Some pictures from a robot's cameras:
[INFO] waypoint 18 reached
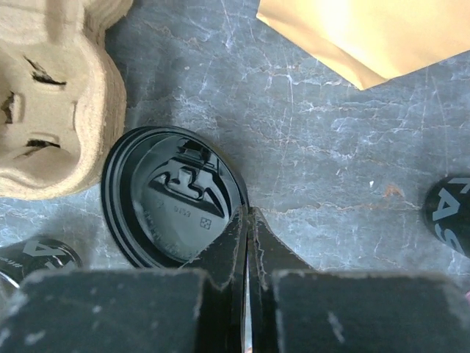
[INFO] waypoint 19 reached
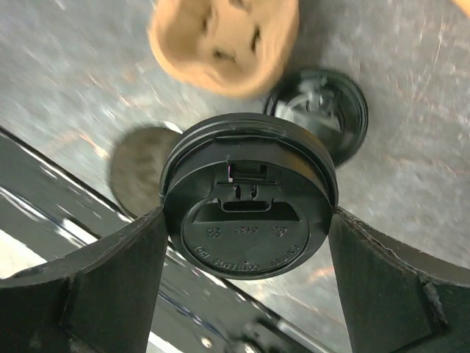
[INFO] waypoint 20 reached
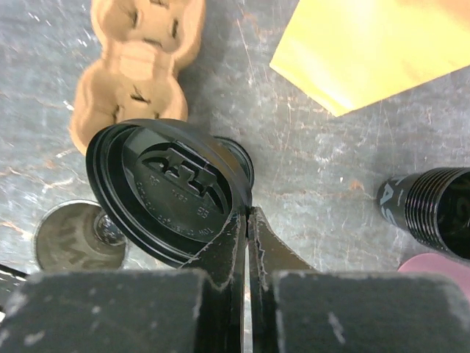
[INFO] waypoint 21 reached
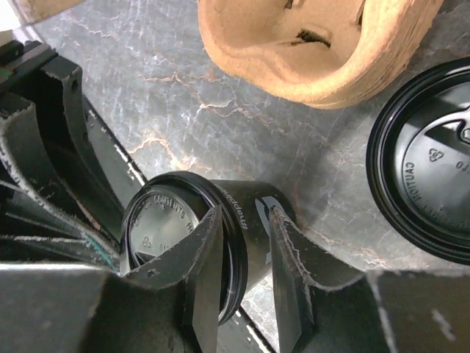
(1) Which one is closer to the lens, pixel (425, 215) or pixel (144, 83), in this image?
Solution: Pixel (425, 215)
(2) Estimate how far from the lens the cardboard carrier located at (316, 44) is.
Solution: 17 cm
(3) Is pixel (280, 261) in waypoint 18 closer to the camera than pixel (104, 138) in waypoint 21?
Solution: Yes
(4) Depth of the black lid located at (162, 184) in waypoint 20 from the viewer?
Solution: 17 cm
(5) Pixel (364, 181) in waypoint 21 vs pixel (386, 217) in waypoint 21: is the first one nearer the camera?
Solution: No
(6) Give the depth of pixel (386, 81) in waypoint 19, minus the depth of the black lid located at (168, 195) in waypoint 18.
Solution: 11 cm
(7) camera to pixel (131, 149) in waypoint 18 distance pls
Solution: 17 cm
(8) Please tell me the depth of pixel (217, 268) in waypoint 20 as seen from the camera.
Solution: 8 cm
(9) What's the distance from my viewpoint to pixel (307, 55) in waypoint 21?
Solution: 16 cm
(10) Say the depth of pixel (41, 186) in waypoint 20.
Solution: 40 cm
